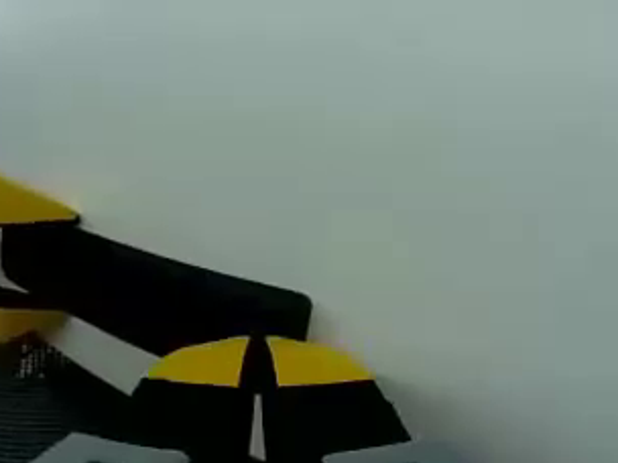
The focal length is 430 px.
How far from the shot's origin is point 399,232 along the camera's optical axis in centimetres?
13.1

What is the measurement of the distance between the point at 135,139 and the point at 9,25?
133mm

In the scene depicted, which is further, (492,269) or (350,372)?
(492,269)

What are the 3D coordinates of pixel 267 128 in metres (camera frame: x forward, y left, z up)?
(0.141, 0.014, 0.034)

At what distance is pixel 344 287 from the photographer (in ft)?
0.450

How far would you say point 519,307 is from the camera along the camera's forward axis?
0.122m

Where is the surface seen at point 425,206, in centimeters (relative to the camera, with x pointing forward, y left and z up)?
(12.8, -3.6, 0.7)

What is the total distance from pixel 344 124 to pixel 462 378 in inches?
3.61

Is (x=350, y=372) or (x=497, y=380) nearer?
(x=350, y=372)

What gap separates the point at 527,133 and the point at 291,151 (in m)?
0.077

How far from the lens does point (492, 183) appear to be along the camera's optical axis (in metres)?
0.122

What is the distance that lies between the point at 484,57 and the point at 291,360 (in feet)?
0.340

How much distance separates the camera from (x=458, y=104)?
0.402 ft

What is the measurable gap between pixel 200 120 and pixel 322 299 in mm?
77

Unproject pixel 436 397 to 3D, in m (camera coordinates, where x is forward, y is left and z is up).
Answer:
(0.131, -0.042, -0.056)

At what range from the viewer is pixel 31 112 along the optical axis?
0.176 m

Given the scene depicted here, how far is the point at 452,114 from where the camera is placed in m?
0.123

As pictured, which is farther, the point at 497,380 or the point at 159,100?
the point at 159,100

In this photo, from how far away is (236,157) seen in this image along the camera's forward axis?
14.5 centimetres

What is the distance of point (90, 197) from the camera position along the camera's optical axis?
0.545 ft

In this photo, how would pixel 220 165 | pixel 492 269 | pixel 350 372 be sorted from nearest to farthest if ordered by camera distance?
pixel 350 372, pixel 492 269, pixel 220 165

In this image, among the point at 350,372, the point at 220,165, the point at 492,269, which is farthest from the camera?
the point at 220,165

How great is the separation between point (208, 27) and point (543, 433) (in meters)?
0.193
